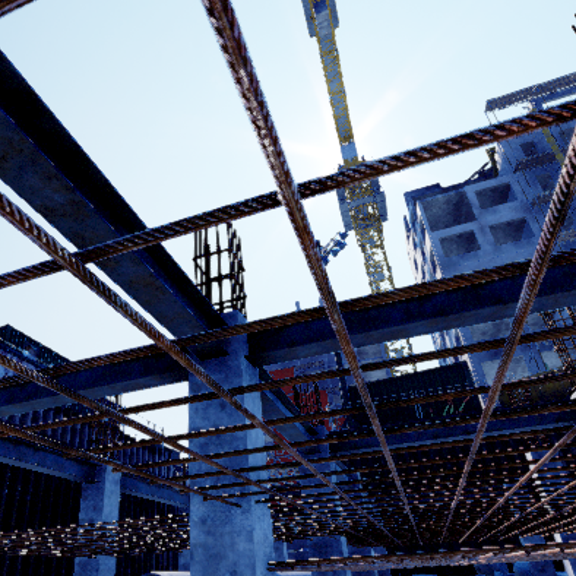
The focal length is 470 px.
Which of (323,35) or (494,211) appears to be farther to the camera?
(323,35)

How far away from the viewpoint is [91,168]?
3025 millimetres

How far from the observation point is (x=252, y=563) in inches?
149

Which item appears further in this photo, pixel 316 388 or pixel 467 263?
pixel 467 263

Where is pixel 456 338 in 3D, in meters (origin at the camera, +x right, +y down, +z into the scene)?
(14.24, 4.56, 42.52)

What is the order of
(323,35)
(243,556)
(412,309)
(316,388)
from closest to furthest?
(243,556)
(412,309)
(316,388)
(323,35)

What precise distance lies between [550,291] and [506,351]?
3604mm

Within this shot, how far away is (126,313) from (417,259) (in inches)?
2268

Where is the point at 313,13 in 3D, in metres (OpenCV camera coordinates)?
(2.27, -29.19, 53.24)

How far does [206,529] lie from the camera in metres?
4.00

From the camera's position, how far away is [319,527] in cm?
676

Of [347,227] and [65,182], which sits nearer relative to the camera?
[65,182]

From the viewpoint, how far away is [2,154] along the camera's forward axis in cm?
241

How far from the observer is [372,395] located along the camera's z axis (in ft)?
77.7

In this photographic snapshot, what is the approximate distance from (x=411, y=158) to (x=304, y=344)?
4.08m

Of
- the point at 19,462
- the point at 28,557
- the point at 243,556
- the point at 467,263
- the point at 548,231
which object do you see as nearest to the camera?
the point at 548,231

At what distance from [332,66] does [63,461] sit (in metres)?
59.3

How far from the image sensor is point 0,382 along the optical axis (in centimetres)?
142

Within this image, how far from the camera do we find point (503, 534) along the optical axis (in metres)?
10.8

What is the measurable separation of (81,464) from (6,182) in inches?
344

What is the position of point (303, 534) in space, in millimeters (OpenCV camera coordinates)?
(223, 4101, 7582)

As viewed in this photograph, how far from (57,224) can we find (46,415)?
1446cm

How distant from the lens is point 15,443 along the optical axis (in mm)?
7843
